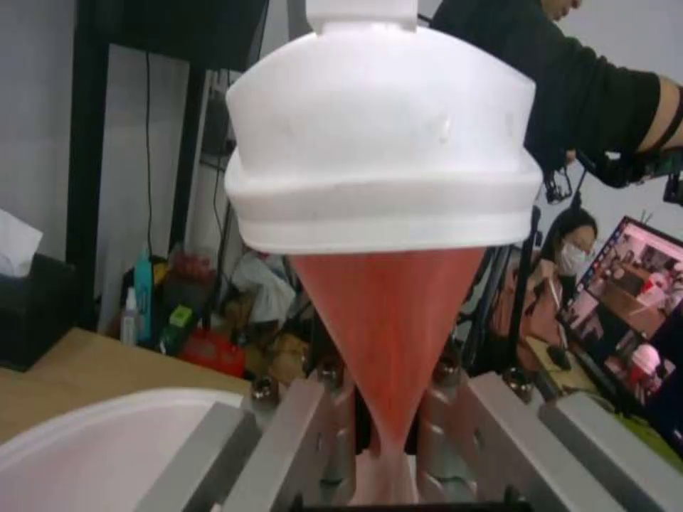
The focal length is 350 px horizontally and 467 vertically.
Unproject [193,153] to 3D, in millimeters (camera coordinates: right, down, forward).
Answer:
(-531, -285, 1235)

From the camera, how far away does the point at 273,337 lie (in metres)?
2.01

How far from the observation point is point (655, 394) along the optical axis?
101.2 centimetres

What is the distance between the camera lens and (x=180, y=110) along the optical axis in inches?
46.49

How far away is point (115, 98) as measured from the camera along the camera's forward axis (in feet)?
2.89

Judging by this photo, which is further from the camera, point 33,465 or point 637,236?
point 637,236

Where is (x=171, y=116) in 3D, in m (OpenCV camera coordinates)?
(-0.562, -0.353, 1.137)

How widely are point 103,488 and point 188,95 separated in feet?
3.94

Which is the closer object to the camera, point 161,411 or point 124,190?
point 161,411

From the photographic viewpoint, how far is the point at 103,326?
101.2cm

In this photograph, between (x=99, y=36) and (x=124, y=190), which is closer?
(x=99, y=36)

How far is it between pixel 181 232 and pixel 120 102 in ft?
1.50

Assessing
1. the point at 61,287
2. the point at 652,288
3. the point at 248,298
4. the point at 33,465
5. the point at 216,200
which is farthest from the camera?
the point at 248,298

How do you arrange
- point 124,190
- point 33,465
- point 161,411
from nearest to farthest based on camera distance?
point 33,465 → point 161,411 → point 124,190

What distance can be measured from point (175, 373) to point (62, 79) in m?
0.49

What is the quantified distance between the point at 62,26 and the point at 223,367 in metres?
0.94

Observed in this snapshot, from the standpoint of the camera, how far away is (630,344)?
113.4 cm

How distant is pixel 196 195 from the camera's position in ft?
4.92

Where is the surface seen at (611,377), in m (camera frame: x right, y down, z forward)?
(0.903, 0.298, 1.142)

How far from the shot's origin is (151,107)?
3.392 feet

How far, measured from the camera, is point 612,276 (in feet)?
4.29

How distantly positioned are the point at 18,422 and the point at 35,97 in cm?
44.3

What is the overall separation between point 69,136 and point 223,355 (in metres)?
0.83
